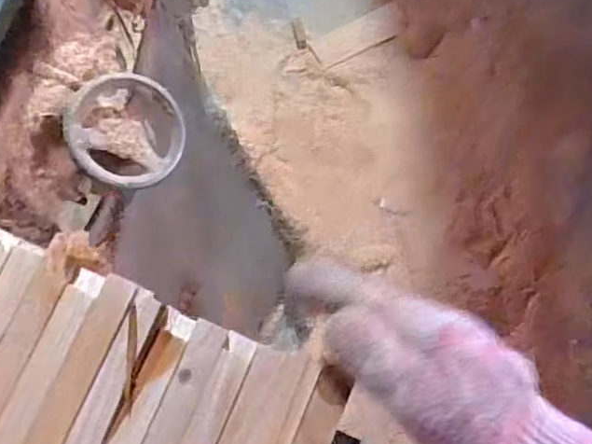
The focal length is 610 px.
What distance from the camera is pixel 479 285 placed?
1.156 m

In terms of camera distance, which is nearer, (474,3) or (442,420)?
(442,420)

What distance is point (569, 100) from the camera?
1273 mm

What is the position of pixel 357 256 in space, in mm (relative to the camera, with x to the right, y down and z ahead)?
(116, 65, 1165)

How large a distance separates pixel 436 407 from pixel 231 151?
0.651m

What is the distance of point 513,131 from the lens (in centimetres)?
125.2

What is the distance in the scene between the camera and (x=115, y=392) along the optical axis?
33.4 cm

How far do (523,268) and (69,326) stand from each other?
1022 mm

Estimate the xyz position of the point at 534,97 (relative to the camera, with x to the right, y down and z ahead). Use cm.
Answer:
(48.4, -25.3, 126.4)

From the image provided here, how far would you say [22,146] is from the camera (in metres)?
0.495

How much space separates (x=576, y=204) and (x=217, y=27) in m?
0.798

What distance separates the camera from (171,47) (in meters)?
0.675

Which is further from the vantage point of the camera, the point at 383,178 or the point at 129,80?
the point at 383,178

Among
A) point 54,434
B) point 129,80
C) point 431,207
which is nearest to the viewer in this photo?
point 54,434

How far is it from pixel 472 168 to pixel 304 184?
338 mm

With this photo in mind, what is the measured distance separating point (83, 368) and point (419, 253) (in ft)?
2.969

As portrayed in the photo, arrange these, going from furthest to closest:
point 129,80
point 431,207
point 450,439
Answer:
1. point 431,207
2. point 129,80
3. point 450,439

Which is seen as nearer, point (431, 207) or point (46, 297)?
point (46, 297)

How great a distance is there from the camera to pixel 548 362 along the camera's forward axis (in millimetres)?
1044

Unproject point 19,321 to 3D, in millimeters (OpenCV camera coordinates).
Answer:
(-156, 56, 340)

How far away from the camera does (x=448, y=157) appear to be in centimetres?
122.8

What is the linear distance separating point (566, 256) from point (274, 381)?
101.3cm

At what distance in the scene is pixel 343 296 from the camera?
0.322 metres
